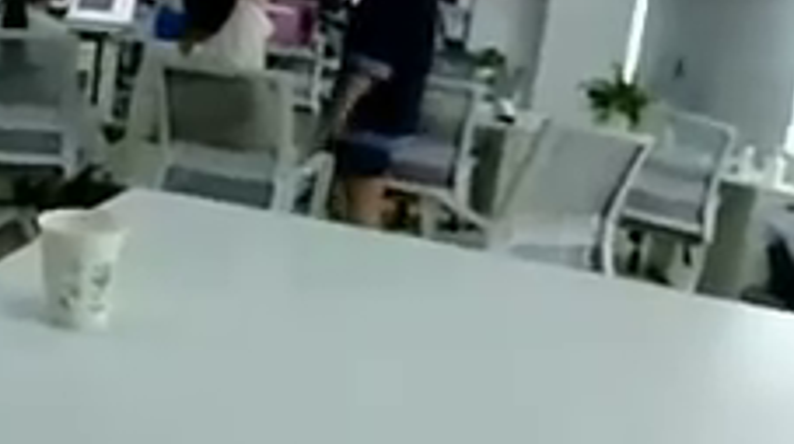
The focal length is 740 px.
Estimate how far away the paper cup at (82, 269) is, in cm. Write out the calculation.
Actual span ≈ 9.1 cm
Opposite edges: (82, 211), (82, 326)
Span in pixels = 326 - 211 = 115 px
Distance from the camera = focal length × actual span / span in pixels = 740 × 9.1 / 115 = 58.6 cm
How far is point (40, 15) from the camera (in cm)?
254.7
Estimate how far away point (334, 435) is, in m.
0.479
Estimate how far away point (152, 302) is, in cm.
65.2
